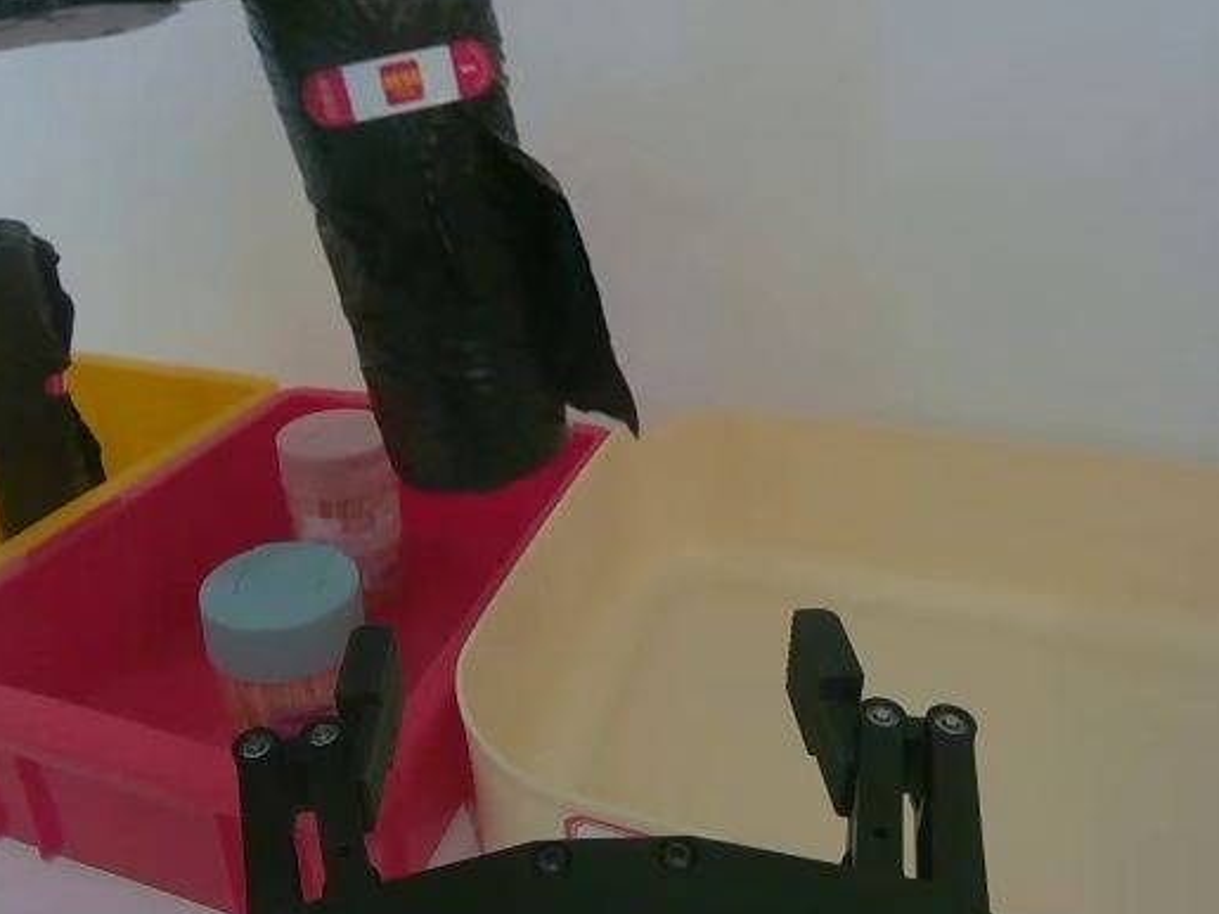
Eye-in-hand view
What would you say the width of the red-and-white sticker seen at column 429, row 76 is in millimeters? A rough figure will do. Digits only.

10

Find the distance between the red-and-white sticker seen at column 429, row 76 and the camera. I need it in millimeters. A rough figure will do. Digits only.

170

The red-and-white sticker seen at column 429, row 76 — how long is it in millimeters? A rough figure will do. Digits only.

36

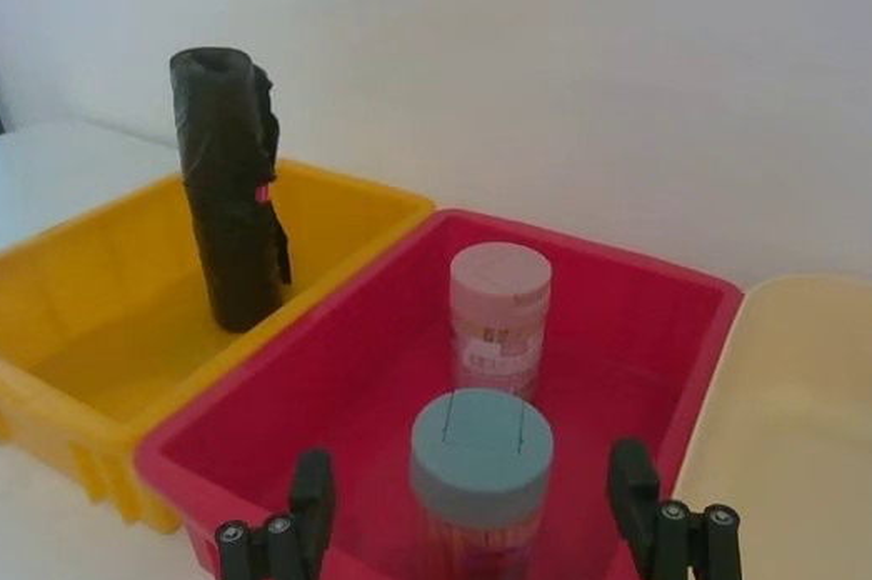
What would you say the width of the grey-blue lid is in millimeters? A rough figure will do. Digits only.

46

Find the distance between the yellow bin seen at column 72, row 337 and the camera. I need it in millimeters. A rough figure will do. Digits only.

384

